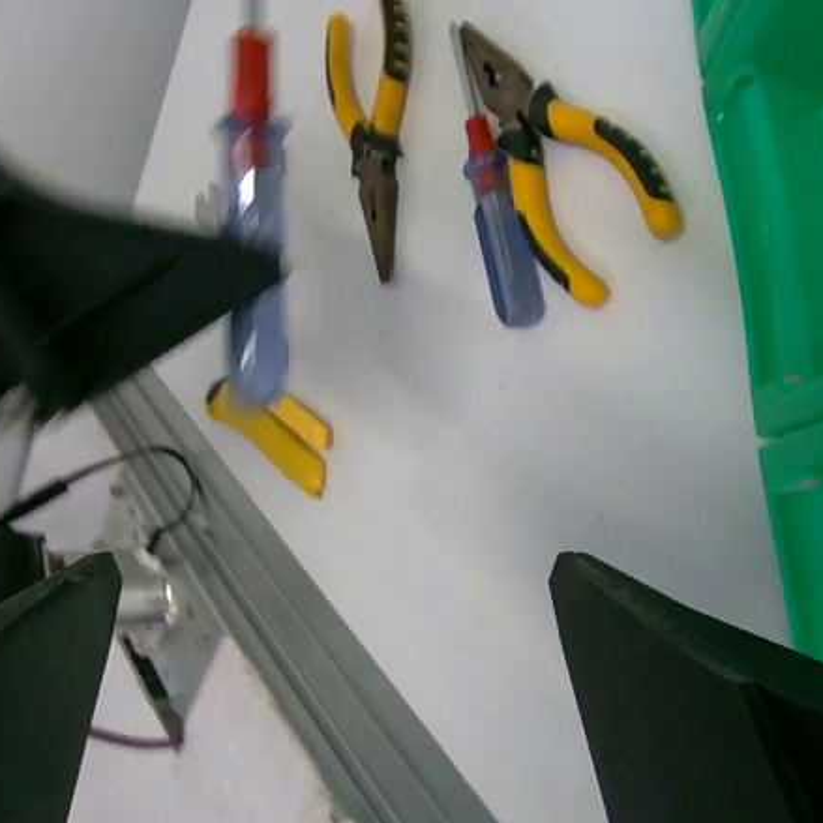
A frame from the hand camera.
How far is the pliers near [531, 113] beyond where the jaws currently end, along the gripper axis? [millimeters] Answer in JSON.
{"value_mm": 237}

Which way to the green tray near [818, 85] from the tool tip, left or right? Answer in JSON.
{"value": "right"}

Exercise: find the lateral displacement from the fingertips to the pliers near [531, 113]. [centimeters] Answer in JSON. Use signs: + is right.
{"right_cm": 8.5}

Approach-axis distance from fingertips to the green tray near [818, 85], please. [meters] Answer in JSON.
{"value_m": 0.152}

